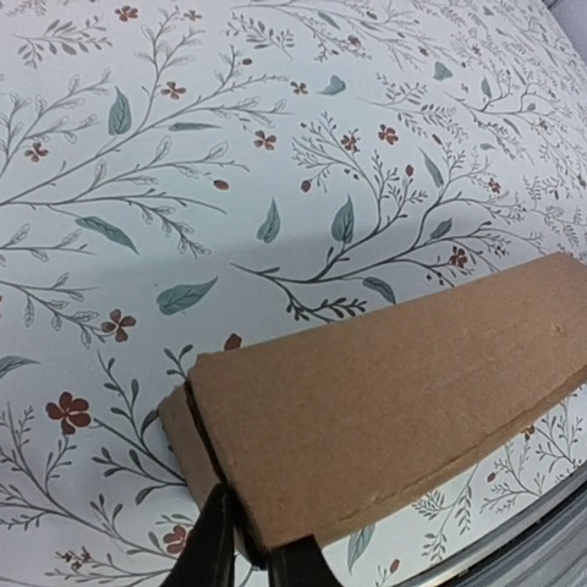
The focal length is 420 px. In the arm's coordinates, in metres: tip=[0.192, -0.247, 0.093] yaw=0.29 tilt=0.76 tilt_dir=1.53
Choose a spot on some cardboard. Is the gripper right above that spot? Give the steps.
Cardboard: pixel (334, 422)
Where the gripper would land: (197, 461)
Gap right in the picture ≈ 0.014 m
Gap up in the picture ≈ 0.021 m
Picture right, in the arm's axes = (cos(yaw), sin(yaw)) = (cos(0.29), sin(0.29)) = (0.958, 0.286)
Picture up, in the arm's axes = (-sin(yaw), cos(yaw)) = (-0.286, 0.958)
Move = gap right × picture right + gap up × picture up = 0.014 × (0.958, 0.286) + 0.021 × (-0.286, 0.958) = (0.007, 0.024) m
Goal = tip + move = (0.192, -0.247) + (0.007, 0.024) = (0.199, -0.223) m
Distance to move = √(0.007² + 0.024²) = 0.025 m
Lined up (within 0.02 m)? 0.025 ≥ 0.02, so no
